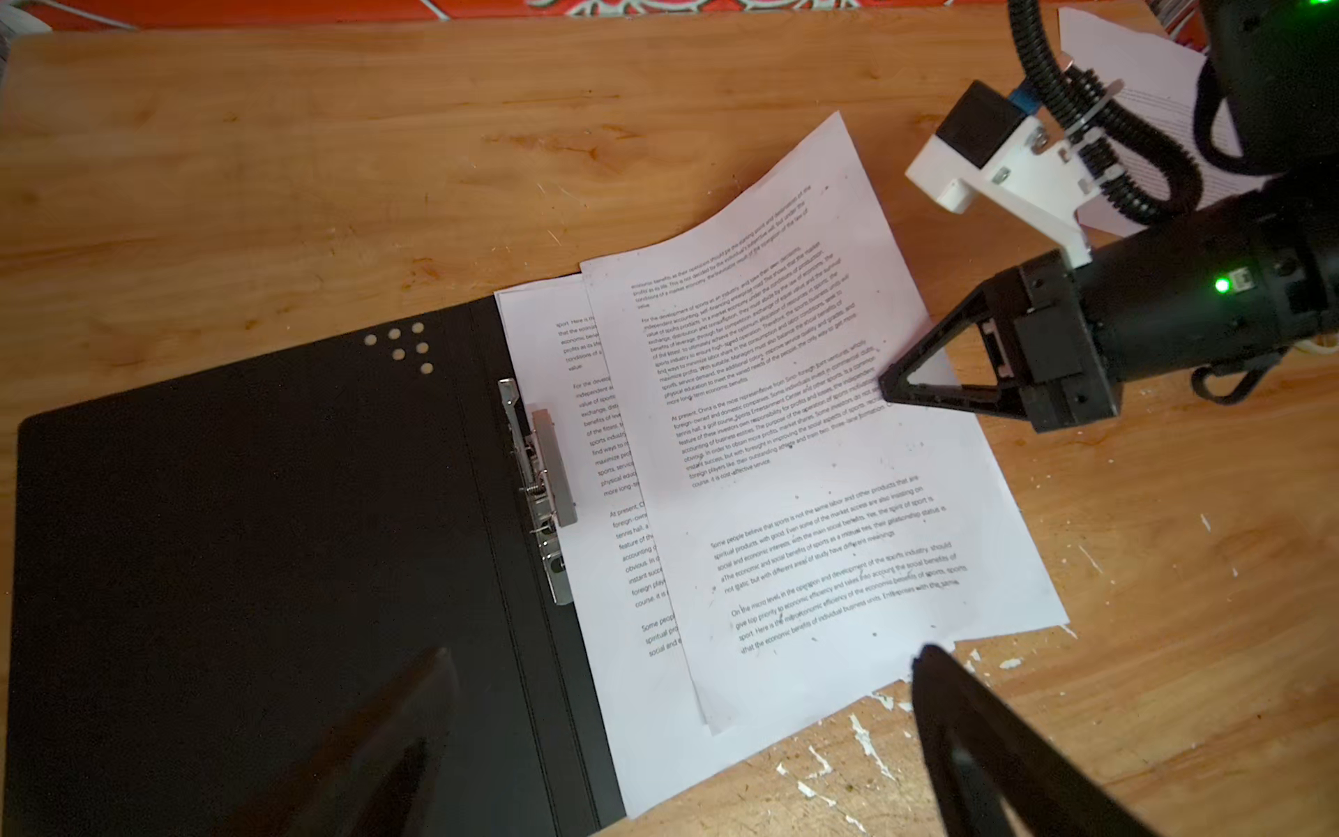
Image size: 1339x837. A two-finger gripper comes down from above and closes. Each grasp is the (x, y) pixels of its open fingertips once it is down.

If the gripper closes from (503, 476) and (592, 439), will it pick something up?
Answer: Yes

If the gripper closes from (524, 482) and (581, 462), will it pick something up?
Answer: Yes

